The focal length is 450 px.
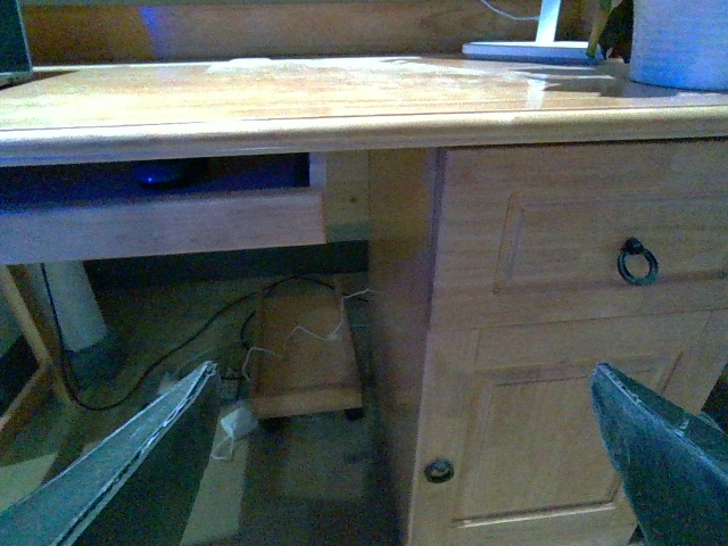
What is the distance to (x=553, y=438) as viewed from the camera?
60.2 cm

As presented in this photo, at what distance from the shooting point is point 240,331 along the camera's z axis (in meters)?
1.448

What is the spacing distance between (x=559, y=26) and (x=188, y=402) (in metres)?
0.910

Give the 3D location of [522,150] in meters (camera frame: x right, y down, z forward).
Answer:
(0.133, -0.107, 0.378)

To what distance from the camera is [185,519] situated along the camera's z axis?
0.283 ft

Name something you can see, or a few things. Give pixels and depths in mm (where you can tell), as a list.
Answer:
- pulled-out tray [172,222]: 372 mm
- small wooden trolley [304,364]
- round knob [437,471]: 615 mm
- mouse [166,174]: 369 mm

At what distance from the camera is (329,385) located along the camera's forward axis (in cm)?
107.4

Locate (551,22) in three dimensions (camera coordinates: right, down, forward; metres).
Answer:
(0.297, -0.407, 0.713)

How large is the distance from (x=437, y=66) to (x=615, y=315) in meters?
0.410

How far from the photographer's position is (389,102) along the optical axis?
40.3 cm

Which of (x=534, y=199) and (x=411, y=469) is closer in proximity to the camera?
(x=534, y=199)

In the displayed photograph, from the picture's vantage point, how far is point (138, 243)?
0.378 metres

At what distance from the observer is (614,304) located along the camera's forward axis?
19.13 inches

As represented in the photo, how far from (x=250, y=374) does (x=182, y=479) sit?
1.080 metres

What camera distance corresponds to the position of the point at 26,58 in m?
0.575

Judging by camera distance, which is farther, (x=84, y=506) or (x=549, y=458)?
(x=549, y=458)

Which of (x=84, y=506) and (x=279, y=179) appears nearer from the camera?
(x=84, y=506)

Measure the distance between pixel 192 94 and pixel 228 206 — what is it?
157 mm
